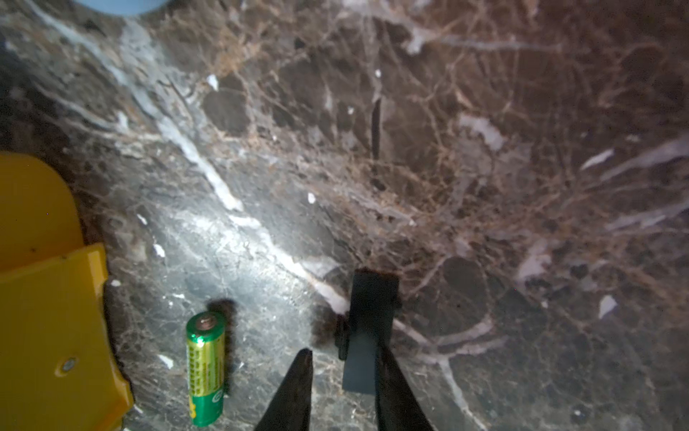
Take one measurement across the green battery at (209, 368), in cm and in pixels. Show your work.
Actual size: about 1.4 cm
Opposite edges: (188, 368), (224, 369)
Size in the image = sqrt((224 - 188)^2 + (369 - 368)^2) = 36 px
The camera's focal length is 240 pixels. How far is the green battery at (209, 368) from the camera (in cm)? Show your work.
Depth = focal length * actual size / size in the image = 240 * 1.4 / 36 = 9.3 cm
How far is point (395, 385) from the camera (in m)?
0.07
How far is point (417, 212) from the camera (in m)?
0.08
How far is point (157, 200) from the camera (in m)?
0.09
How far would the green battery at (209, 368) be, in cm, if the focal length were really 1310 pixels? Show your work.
Depth = focal length * actual size / size in the image = 1310 * 1.4 / 36 = 50.9 cm
